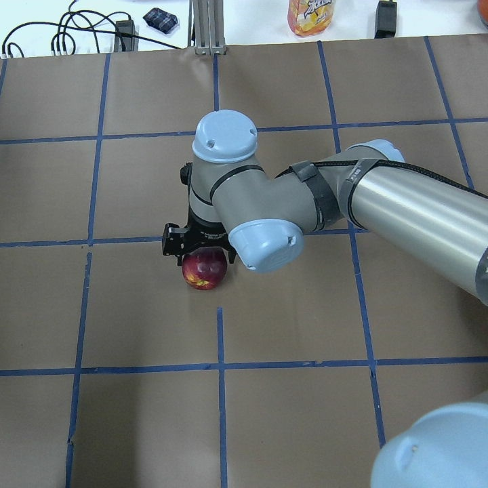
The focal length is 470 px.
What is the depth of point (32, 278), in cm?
86.8
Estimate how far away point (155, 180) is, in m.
0.94
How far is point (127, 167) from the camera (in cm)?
95.6
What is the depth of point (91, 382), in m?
0.79
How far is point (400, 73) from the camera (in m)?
1.02
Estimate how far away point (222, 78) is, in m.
1.04
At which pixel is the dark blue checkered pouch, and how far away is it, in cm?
(165, 22), 120.9 cm
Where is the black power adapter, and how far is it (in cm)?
(131, 43), 116.1 cm
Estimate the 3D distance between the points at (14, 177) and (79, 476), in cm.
58.1
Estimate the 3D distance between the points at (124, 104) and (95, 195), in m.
0.23
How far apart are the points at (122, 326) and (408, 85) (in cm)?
76.4
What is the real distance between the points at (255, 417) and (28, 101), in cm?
81.0
